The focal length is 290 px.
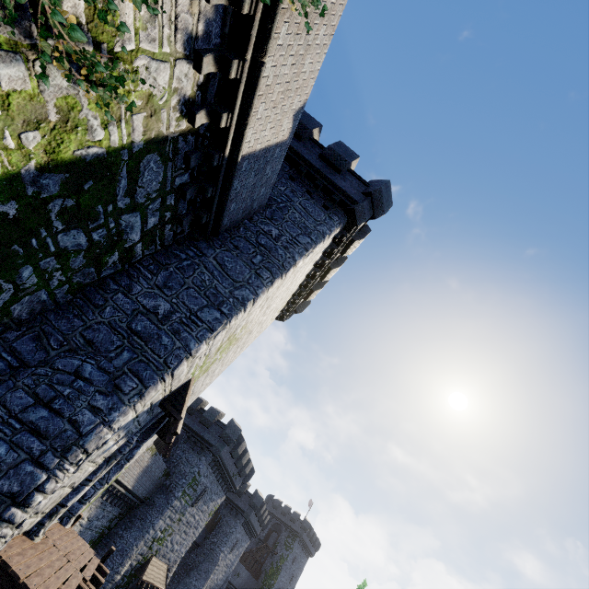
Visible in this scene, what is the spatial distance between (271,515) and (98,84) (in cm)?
7932

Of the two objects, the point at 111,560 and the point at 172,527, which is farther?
the point at 172,527

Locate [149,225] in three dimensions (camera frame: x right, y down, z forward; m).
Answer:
(-3.68, -1.76, 7.47)

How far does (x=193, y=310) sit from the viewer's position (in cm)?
812

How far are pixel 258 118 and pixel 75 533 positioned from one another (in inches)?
555

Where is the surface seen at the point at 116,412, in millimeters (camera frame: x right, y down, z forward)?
(-3829, 2543, 6332)

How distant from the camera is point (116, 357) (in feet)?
22.3

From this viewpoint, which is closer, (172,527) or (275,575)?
(172,527)

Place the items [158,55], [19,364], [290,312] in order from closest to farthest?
[158,55] → [19,364] → [290,312]

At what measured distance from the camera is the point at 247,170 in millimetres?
8344

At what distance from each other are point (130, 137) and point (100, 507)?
24.4 meters

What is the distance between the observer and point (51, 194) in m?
4.91

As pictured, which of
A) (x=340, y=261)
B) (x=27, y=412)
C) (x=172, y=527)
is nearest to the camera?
(x=27, y=412)

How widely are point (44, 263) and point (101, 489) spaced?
29.2ft

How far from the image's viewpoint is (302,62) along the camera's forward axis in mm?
6844

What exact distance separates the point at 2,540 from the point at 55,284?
4.64 m

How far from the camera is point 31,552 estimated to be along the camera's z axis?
6.40 metres

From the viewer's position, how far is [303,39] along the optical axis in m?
6.31

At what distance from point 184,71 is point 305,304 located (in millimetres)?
18019

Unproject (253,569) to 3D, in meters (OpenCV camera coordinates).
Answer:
(-7.44, 49.88, 53.47)

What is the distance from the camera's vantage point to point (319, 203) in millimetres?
13000

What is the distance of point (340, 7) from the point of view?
21.5ft

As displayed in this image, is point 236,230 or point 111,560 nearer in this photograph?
point 236,230
